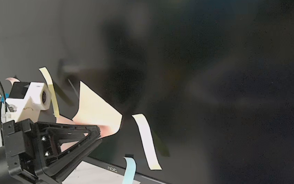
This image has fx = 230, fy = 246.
* **real distance the black monitor at column 232, row 40 to the spot at column 243, row 161:** 11.7 centimetres
* **more distant of the spot at column 125, row 38 / the spot at column 292, row 55:** the spot at column 125, row 38
* **the spot at column 243, row 161/the spot at column 270, row 25 farther from lens:** the spot at column 243, row 161
